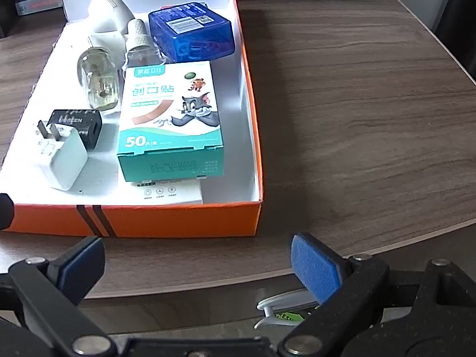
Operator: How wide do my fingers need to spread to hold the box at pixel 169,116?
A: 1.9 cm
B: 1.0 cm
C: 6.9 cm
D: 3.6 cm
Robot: C
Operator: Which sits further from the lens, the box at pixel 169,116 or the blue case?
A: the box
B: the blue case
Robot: B
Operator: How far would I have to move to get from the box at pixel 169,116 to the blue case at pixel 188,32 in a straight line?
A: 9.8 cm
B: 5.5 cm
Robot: A
